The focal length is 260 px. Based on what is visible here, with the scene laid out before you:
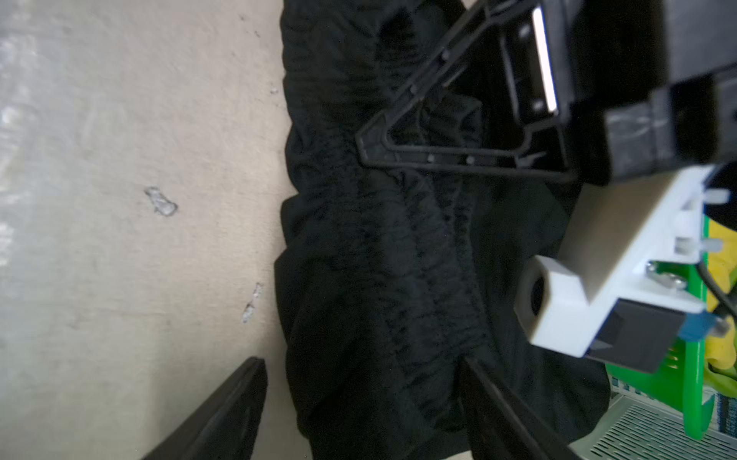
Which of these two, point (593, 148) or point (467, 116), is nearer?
point (593, 148)

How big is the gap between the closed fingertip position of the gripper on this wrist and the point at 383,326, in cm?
1.8

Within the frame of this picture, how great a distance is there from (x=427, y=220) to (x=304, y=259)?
54mm

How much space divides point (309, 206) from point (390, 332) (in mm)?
59

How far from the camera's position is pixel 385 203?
0.347ft

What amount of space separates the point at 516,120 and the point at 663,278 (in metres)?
0.076

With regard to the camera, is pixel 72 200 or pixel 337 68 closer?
pixel 72 200

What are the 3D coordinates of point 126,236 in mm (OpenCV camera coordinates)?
(-83, 3, 89)

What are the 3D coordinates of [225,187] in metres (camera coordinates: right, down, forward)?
(-0.057, -0.016, 0.106)

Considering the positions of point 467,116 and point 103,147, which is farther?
point 467,116

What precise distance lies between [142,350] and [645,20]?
0.184m

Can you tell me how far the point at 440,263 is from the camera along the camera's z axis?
10.7cm

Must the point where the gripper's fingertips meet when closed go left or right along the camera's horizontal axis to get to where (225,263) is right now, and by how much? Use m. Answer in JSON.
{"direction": "left", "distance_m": 0.058}

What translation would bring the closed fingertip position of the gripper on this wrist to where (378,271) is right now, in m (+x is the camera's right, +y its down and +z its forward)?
(0.005, -0.035, 0.006)

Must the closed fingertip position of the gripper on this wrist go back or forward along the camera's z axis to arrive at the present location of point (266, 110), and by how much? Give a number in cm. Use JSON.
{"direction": "forward", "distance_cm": 1.9}

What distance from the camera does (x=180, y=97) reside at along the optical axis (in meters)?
0.098

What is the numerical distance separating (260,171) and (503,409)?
0.117 m

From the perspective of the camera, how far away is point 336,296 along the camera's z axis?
4.05 inches

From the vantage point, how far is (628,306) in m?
0.098

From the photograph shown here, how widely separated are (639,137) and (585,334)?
72 millimetres

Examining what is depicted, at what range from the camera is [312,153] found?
0.115 m

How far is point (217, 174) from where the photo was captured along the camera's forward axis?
0.105 meters

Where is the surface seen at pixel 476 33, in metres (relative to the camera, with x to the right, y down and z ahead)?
(0.040, -0.065, 0.093)

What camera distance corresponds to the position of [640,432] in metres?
0.342

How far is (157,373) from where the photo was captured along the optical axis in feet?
0.311
